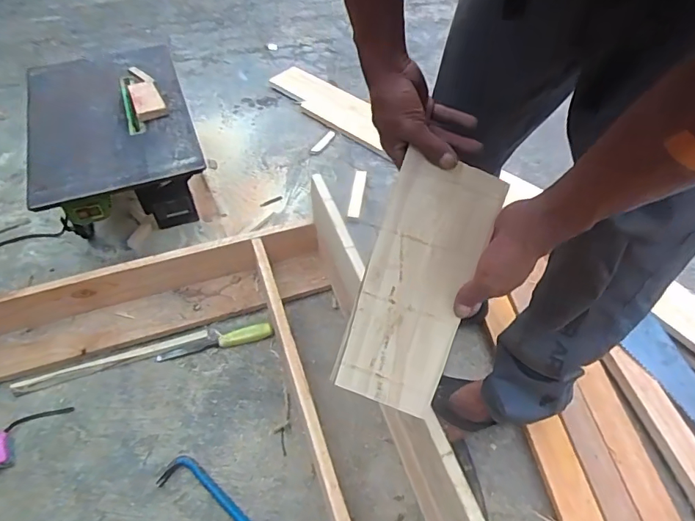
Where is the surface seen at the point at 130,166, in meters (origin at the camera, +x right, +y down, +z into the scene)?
(-0.422, -0.182, 0.911)

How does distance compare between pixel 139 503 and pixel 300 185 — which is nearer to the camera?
pixel 139 503

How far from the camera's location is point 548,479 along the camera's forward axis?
765 millimetres

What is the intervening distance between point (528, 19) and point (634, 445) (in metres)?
0.707

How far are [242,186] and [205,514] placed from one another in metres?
0.771

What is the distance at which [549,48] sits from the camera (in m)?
0.553

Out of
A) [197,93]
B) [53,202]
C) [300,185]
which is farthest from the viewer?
[197,93]

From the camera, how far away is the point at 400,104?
50.9 centimetres

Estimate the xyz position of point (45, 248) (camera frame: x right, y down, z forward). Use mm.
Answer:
(-696, -28, 1076)

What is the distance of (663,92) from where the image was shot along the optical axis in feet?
1.104

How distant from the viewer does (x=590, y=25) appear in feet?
1.624

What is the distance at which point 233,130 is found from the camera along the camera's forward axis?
1370mm

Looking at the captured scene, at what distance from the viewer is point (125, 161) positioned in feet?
3.020

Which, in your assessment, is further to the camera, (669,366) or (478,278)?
(669,366)

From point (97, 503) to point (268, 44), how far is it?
154.6 cm

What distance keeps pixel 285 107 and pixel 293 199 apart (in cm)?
41.6

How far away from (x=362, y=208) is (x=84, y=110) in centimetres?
70.0

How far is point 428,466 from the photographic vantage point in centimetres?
65.2

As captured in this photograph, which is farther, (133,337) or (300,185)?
(300,185)

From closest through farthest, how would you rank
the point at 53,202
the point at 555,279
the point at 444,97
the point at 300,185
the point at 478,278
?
1. the point at 478,278
2. the point at 444,97
3. the point at 555,279
4. the point at 53,202
5. the point at 300,185

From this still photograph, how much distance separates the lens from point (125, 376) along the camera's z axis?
889 millimetres

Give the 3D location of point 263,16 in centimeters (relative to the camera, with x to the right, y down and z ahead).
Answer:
(-33.4, -97.1, 187.9)

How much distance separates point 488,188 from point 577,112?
15.4 centimetres
